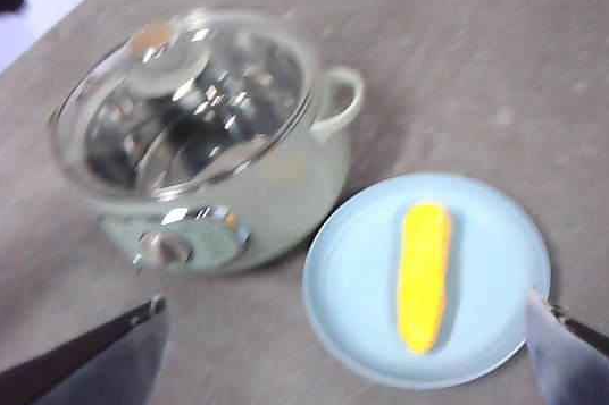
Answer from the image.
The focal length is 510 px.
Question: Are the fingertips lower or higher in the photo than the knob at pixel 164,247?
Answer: lower

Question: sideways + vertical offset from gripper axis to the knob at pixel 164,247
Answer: 0.147 m to the left, 0.100 m down

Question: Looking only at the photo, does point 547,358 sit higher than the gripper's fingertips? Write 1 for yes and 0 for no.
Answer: 0

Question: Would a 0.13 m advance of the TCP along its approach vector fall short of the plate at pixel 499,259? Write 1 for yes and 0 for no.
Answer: 1

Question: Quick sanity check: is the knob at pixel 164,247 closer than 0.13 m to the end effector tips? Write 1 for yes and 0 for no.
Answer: 0

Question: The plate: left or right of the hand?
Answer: right

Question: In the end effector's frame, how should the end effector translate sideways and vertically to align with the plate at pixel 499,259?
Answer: 0.126 m to the right, 0.122 m down

